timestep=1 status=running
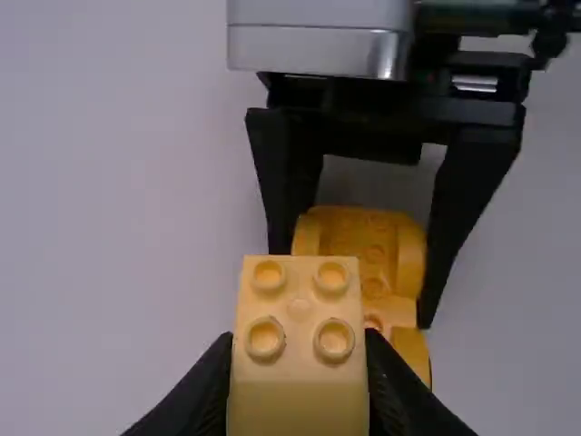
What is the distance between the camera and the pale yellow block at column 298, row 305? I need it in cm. 9.2
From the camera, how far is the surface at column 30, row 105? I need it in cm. 25.4
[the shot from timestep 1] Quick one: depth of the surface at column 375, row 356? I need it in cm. 7.6
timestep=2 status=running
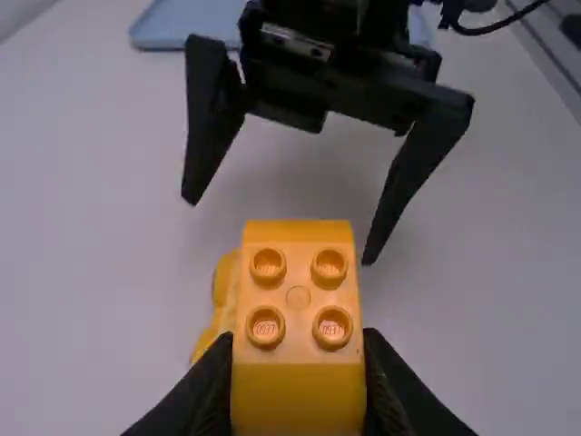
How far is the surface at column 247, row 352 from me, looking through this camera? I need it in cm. 8.3
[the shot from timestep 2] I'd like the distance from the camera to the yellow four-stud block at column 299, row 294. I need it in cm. 9.2
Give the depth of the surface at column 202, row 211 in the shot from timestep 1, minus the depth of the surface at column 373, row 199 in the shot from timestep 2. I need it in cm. -7.5
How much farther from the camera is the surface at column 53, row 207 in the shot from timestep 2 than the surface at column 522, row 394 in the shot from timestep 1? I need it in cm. 12.8
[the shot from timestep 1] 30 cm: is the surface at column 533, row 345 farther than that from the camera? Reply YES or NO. NO
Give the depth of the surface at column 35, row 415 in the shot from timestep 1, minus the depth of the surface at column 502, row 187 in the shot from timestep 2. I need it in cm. -13.4
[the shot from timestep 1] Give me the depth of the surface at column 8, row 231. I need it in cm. 19.6
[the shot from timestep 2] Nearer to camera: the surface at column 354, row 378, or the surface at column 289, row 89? surface at column 354, row 378
